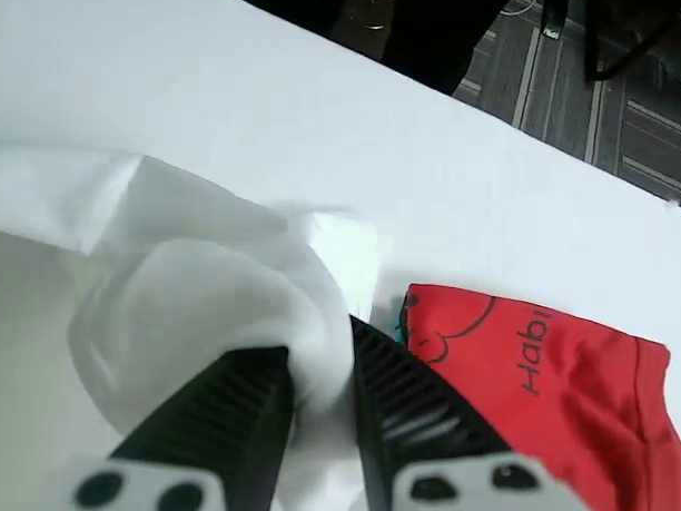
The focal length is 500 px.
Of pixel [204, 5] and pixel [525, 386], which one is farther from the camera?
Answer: pixel [204, 5]
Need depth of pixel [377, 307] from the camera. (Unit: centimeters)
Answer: approximately 33.8 cm
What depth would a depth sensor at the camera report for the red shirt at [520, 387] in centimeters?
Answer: approximately 28.4 cm
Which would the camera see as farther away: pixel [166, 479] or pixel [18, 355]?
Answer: pixel [18, 355]
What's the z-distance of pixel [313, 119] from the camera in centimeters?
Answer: approximately 38.5 cm
